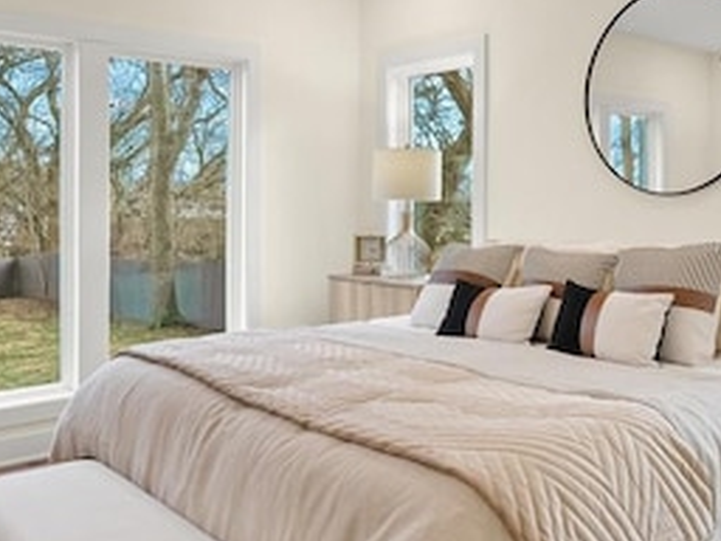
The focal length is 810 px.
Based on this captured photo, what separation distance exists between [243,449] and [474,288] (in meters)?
1.52

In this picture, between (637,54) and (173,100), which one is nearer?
(637,54)

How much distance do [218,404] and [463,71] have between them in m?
2.95

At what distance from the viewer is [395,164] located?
4.48m

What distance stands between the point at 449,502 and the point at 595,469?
1.17 ft

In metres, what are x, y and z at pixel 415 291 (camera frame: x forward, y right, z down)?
(4.34, 0.31, 0.10)

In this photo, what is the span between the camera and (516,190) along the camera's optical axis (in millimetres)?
4247

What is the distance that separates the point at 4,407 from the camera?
14.3 feet

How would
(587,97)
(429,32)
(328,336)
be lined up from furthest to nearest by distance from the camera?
(429,32)
(587,97)
(328,336)

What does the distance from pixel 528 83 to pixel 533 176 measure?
19.4 inches

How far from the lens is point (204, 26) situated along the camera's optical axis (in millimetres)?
4710

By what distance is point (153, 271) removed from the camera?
483 cm

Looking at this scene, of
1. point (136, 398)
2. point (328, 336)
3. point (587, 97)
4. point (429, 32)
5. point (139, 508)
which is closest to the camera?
point (139, 508)

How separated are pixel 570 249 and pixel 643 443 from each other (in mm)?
1646

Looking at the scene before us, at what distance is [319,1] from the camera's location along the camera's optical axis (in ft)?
16.8

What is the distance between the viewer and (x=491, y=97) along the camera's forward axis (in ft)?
14.3

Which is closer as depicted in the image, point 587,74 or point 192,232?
point 587,74

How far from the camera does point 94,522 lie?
216cm

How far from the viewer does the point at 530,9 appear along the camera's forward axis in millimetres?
4073

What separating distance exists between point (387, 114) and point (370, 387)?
3098 mm

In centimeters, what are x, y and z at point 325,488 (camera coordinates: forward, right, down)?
(180, -6, 46)

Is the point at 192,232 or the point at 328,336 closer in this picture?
the point at 328,336

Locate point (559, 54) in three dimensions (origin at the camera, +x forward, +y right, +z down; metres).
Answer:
(3.94, 1.01, -1.10)
